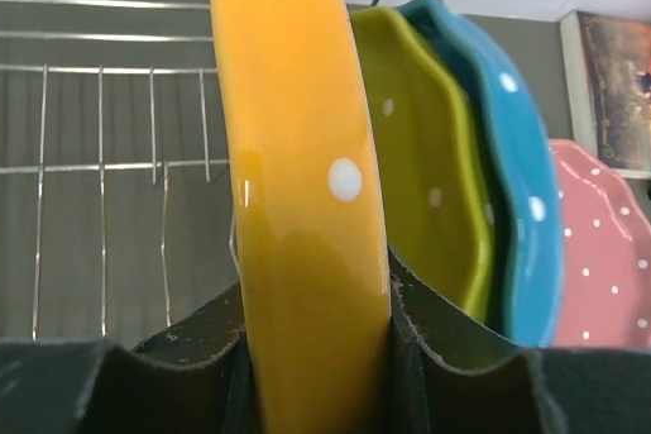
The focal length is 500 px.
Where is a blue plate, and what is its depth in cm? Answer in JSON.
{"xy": [504, 108], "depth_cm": 15.6}
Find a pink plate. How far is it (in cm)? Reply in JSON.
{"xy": [614, 294], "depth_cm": 38.5}
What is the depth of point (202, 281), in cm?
30.4
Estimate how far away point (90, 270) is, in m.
0.288
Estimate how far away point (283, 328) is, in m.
0.075
